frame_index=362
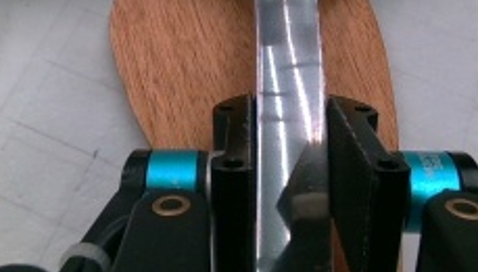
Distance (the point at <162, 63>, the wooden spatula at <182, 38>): 1 centimetre
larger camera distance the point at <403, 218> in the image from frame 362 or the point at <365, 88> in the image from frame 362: the point at <365, 88> in the image from frame 362
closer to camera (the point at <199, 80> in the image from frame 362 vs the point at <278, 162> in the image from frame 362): the point at <278, 162> in the image from frame 362
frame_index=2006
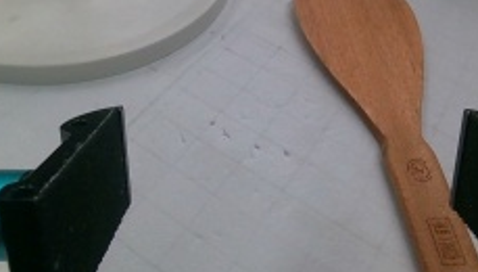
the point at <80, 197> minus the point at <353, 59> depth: -17 centimetres
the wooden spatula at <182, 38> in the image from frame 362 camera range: 13 centimetres
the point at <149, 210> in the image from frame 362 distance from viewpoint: 7 centimetres
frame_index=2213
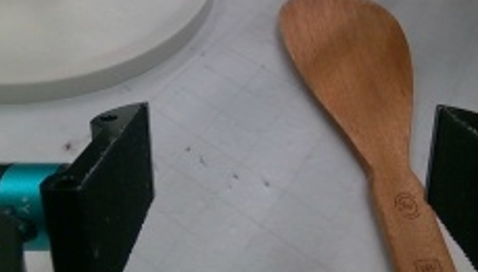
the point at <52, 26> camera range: 23 centimetres
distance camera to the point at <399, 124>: 23 centimetres
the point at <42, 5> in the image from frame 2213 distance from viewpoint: 24 centimetres
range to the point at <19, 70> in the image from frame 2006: 22 centimetres
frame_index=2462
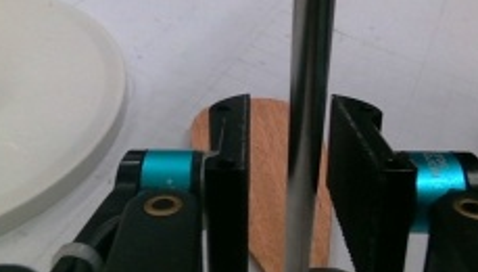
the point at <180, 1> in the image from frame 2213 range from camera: 25 centimetres
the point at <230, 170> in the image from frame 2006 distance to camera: 21 centimetres
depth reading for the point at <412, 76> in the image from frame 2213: 25 centimetres
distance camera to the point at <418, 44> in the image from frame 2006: 26 centimetres
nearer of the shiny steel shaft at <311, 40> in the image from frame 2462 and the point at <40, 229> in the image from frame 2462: the shiny steel shaft at <311, 40> in the image from frame 2462
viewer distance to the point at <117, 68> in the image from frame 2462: 28 centimetres
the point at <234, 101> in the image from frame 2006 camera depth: 23 centimetres
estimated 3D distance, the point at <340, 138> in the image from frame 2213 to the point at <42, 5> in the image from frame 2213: 17 centimetres
